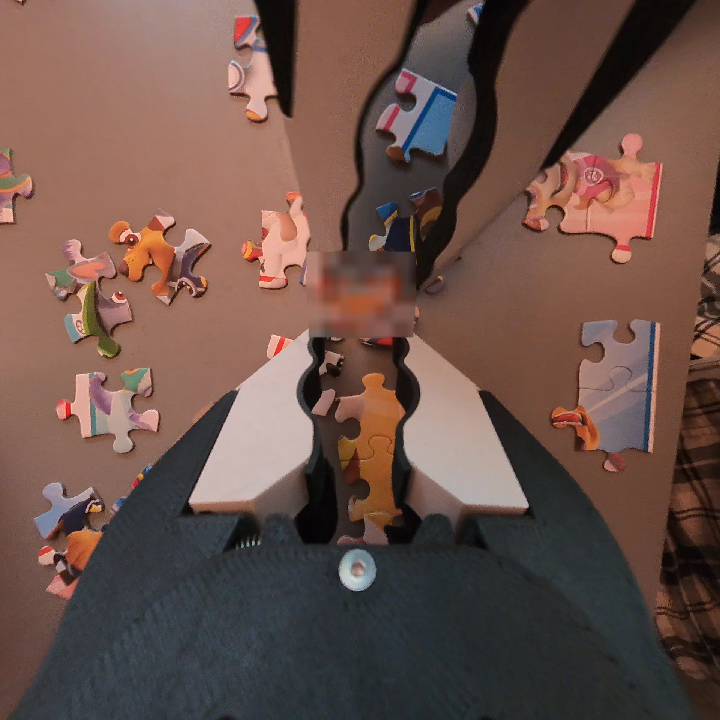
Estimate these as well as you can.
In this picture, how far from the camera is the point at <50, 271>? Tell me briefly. Estimated at 156 mm.
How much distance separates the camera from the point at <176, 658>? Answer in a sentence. It's 40 mm away.
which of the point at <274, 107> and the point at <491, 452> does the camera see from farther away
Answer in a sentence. The point at <274, 107> is the farther one.
